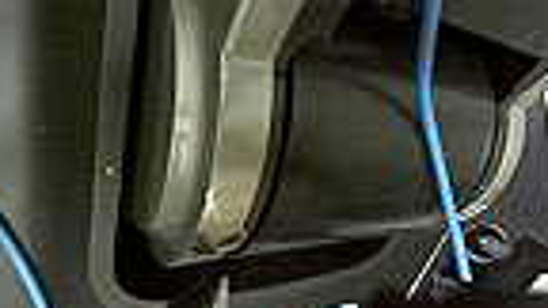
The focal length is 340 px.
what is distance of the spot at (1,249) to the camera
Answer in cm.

It's about 15.1 centimeters away.

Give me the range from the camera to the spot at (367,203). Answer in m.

Roughly 0.132 meters.

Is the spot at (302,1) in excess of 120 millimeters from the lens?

no

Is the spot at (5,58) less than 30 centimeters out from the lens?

yes

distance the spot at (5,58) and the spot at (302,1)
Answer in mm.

Best guess: 125 millimeters.

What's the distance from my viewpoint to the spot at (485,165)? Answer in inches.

I'd estimate 6.4 inches.

